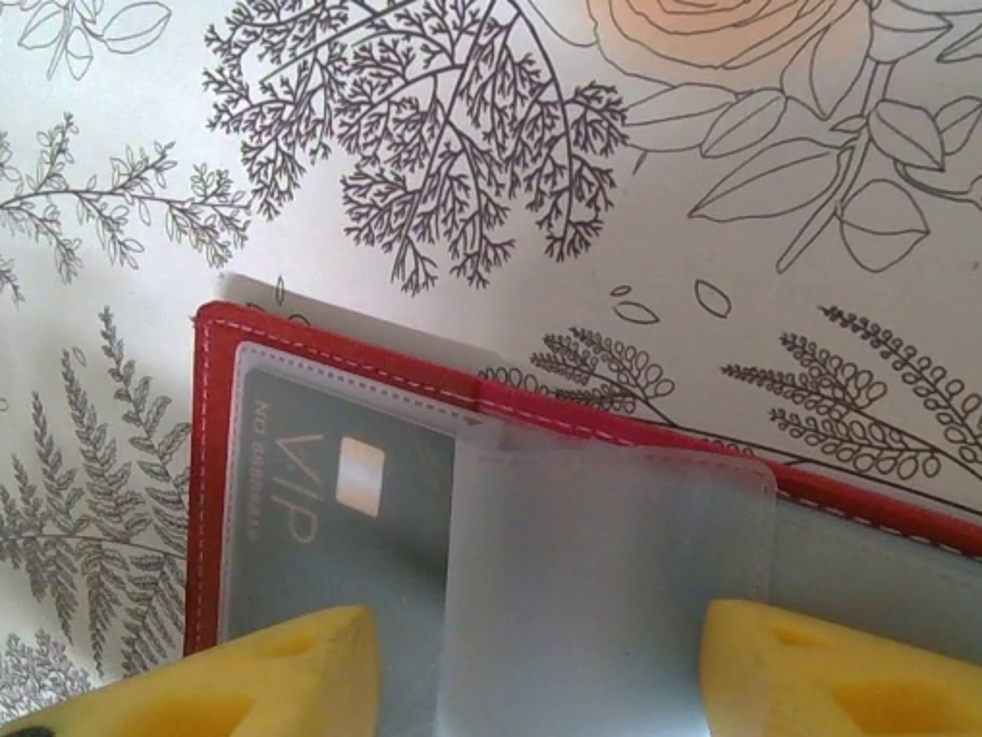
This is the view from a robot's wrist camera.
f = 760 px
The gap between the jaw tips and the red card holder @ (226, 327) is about 7.6 centimeters.
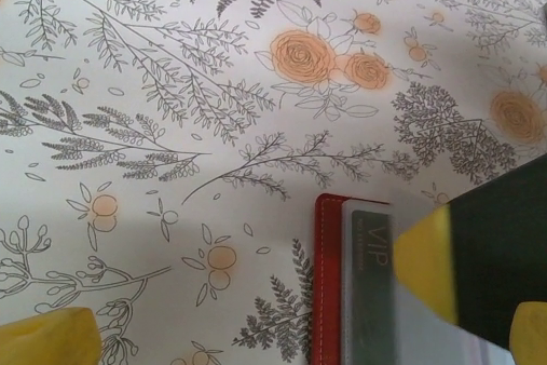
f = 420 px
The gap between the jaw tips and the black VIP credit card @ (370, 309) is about 10.4 centimeters.
